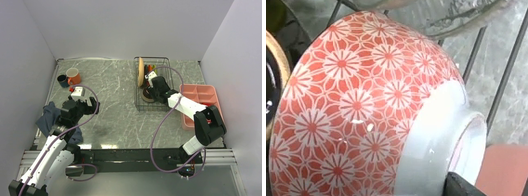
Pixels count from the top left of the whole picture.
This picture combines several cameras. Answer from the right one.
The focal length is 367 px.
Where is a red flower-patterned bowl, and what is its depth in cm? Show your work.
Pixel: (362, 137)
Edges: (282, 95), (444, 179)
Size in the image = sqrt((444 - 282)^2 + (179 - 95)^2) = 182 px
Actual size ≈ 6.7 cm
Depth = focal length * actual size / size in the image = 367 * 6.7 / 182 = 13.5 cm
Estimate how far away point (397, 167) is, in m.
0.131
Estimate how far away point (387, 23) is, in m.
0.145
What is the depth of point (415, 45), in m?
0.140
